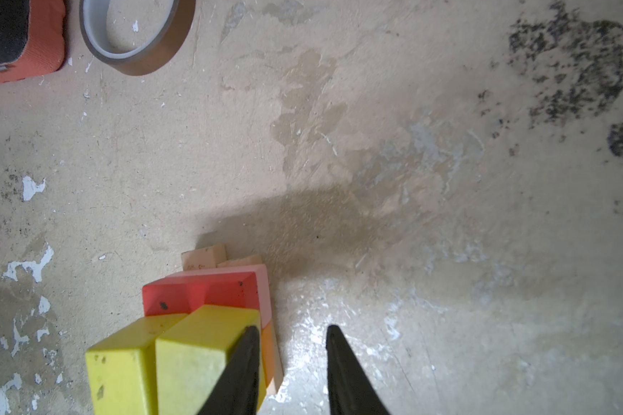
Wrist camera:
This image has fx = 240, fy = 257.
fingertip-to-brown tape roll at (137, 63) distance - 0.199 m.
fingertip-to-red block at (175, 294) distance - 0.064 m.
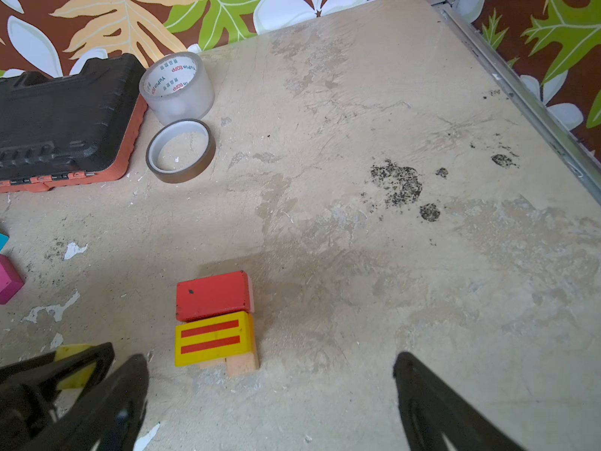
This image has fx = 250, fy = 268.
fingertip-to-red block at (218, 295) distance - 0.120 m.
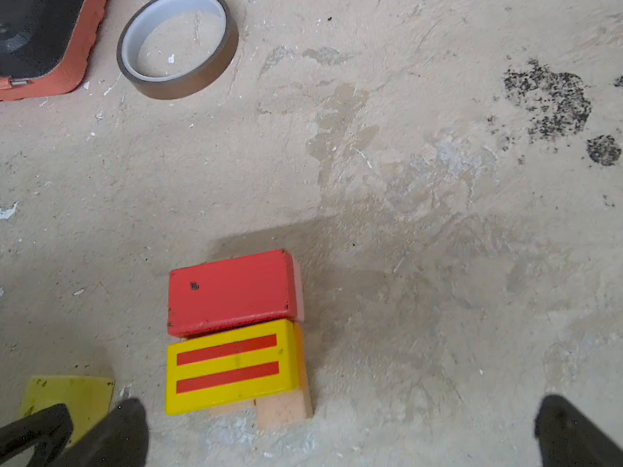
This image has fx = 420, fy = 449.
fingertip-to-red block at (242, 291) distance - 0.111 m.
